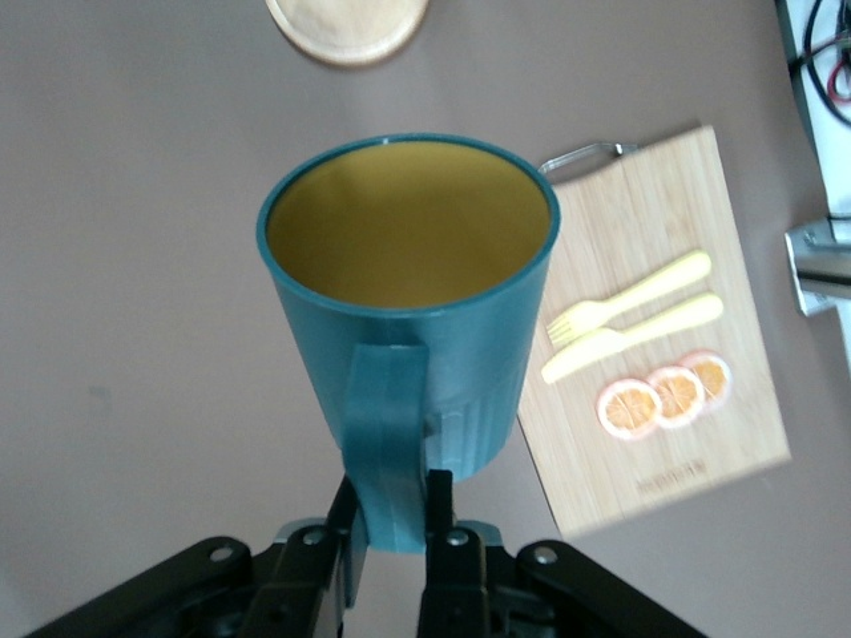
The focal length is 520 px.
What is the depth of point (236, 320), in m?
0.468
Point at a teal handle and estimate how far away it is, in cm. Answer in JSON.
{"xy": [382, 418], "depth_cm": 11.7}
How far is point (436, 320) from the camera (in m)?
0.122
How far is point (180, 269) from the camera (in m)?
0.456
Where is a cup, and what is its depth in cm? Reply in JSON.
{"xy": [406, 245], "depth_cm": 22.0}
